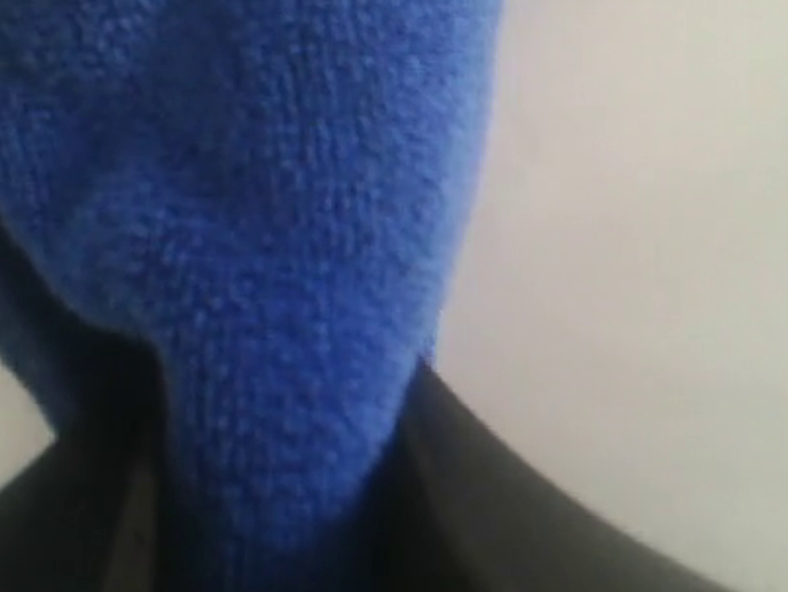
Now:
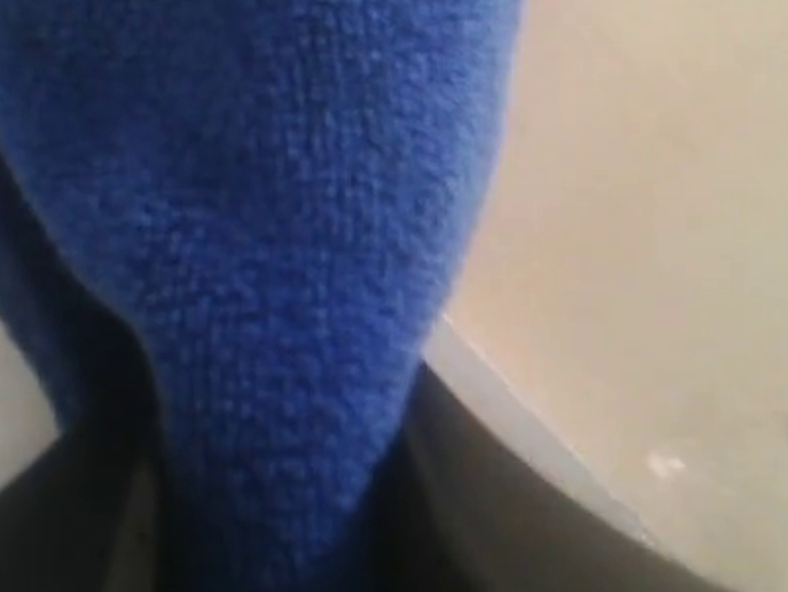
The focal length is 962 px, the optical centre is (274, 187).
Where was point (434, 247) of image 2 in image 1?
moved
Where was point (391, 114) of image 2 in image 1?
moved
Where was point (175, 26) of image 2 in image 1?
moved
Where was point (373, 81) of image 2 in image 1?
moved
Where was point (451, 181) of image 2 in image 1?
moved
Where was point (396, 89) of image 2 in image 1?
moved
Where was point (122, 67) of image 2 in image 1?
moved
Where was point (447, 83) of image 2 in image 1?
moved
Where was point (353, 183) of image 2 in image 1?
moved
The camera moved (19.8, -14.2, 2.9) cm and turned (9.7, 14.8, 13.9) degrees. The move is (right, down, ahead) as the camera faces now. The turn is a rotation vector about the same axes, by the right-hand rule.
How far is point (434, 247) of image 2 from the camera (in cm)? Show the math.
Same point in image 1: it moved, so can't triangulate
Depth ≈ 9.3 cm
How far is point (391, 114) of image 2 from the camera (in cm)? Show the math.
Same point in image 1: it moved, so can't triangulate
Depth ≈ 8.9 cm
